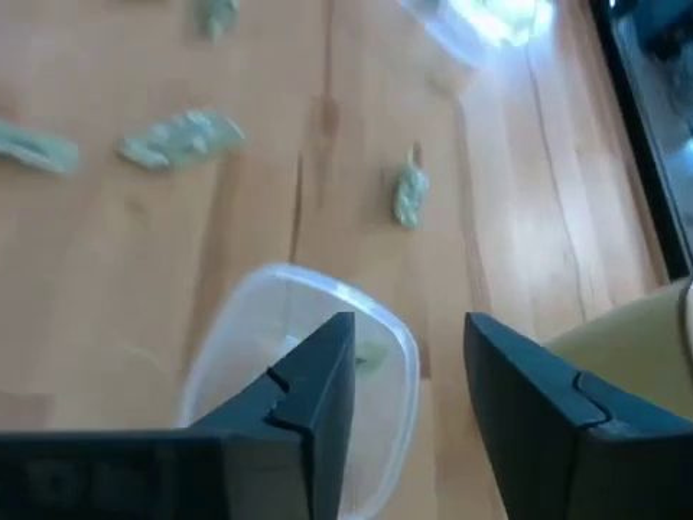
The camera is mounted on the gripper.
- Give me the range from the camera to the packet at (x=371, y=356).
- 20.2 centimeters.
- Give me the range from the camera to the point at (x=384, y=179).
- 30.5 centimeters.
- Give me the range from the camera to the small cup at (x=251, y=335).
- 21.9 centimeters.
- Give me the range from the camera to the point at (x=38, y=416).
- 18.2 centimeters.
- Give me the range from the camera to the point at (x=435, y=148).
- 33.8 centimeters.
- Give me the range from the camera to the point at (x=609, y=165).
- 44.4 centimeters.
